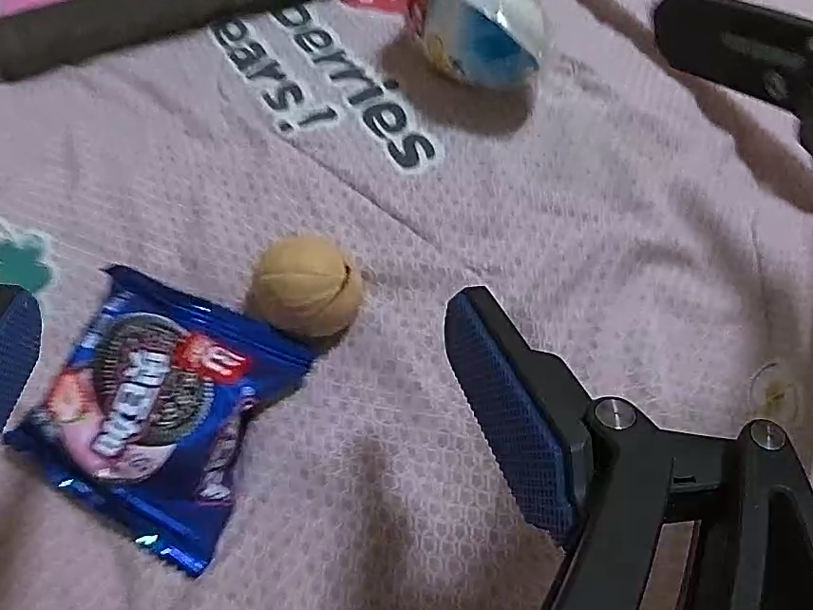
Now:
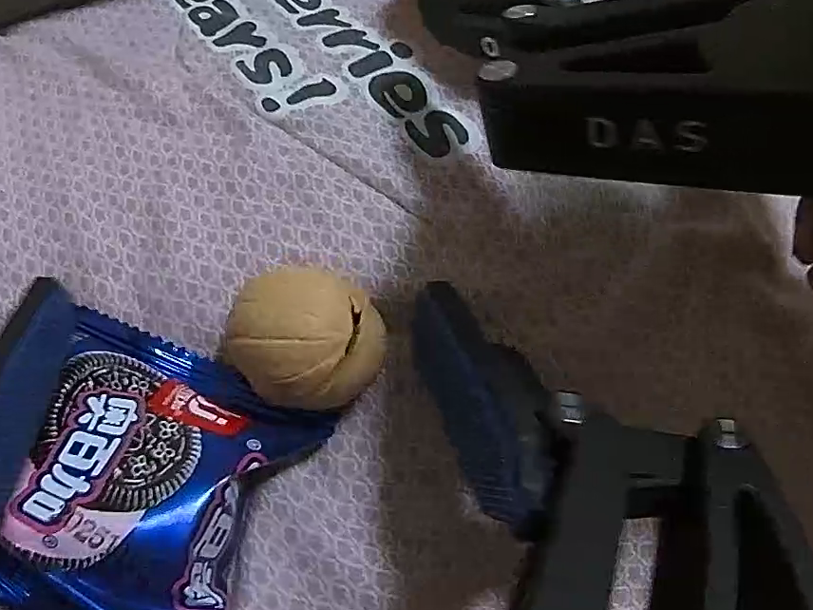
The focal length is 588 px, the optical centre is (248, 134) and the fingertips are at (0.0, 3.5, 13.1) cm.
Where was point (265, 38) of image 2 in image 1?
[285, 74]
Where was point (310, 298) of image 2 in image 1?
[314, 249]
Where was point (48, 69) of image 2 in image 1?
[118, 96]
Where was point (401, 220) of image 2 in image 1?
[374, 214]
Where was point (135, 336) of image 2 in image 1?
[169, 296]
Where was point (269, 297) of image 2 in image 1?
[284, 248]
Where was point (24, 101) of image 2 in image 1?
[99, 120]
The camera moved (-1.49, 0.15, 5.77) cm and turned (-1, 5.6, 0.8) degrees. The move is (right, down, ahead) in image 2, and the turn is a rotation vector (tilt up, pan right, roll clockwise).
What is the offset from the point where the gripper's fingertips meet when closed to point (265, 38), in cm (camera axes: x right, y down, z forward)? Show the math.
In image 1: (285, 74)
Lens distortion: small
Corrected for the turn = (285, 74) rotated by (1, -5.6, -0.8) degrees = (227, 64)
Shift in x = 227 - 265 = -38 px
Pixels from centre = 227 - 248 = -21 px
Depth = (focal length * move right - pixels from centre * move ahead) / shift = (588 * (-1.49) - (-21) * 5.77) / (-38) = (-876.12 - (-121.17)) / (-38) = -754.95 / (-38) = 19.9 cm
Right of the camera = (x - centre x) * depth / focal length = (265 - 248) * 19.9 / 588 = 0.6 cm
Down from the camera = (y - centre y) * depth / focal length = (38 - 134) * 19.9 / 588 = -3.2 cm
From the fingertips = (right, down, depth) - fingertips = (0.6, -3.2, 19.9) - (0.0, 3.5, 13.1) = (0.6, -6.7, 6.8) cm
Is that point where the fingertips would close? no
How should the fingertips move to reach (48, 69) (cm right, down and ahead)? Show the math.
In image 1: (118, 96)
Lens distortion: small
Corrected for the turn = (118, 96) rotated by (1, -5.6, -0.8) degrees = (55, 87)
Shift in y = 87 - 69 = 18 px
Pixels from centre = 87 - 134 = -47 px
Depth = (focal length * move down - pixels from centre * move ahead) / shift = (588 * 0.15 - (-47) * 5.77) / 18 = (88.2 - (-271.19)) / 18 = 359.39 / 18 = 20.0 cm
Right of the camera ≈ -7.1 cm
Down from the camera ≈ -2.3 cm
From the fingertips = (right, down, depth) - fingertips = (-7.1, -2.3, 20.0) - (0.0, 3.5, 13.1) = (-7.1, -5.8, 6.9) cm
Is that point where the fingertips would close? no
